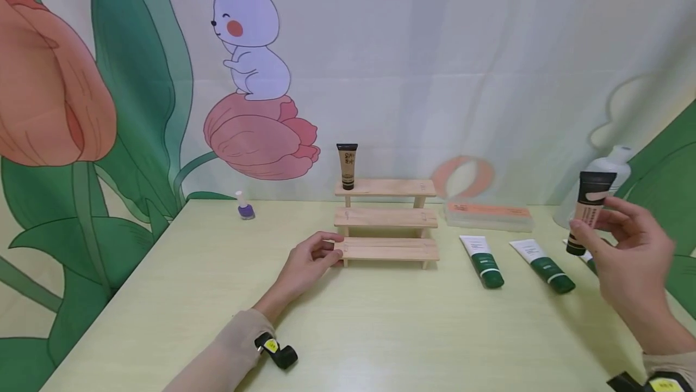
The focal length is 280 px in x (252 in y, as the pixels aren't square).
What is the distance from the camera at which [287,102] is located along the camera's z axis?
1.741 feet

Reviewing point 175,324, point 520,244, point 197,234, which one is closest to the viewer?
point 175,324

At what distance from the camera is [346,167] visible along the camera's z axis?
0.537 metres

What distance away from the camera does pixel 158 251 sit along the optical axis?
0.604 metres

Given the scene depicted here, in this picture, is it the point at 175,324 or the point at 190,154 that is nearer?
the point at 175,324

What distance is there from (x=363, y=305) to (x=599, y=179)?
39.7 centimetres

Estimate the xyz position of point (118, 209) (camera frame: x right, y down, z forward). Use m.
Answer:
(-0.433, 0.026, 0.529)

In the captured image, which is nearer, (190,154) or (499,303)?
(499,303)

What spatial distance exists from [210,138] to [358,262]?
1.366ft

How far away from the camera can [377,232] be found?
2.115 feet

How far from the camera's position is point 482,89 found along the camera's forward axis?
20.02 inches

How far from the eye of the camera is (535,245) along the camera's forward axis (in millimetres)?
574

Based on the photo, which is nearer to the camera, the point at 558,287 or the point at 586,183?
the point at 586,183

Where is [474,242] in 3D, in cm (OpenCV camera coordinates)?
(26.2, 10.6, 58.1)

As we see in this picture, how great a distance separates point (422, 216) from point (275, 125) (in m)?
0.356

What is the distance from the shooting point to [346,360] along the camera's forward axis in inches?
16.55

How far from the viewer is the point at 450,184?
660 millimetres

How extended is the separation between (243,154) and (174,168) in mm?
188

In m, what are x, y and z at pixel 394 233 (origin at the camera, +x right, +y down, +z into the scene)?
(0.106, 0.093, 0.638)

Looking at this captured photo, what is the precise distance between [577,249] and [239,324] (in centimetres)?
49.9

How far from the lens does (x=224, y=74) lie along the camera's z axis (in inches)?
19.32

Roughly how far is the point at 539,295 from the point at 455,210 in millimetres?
243

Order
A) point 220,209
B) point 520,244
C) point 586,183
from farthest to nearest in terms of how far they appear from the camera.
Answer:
point 220,209 > point 520,244 > point 586,183
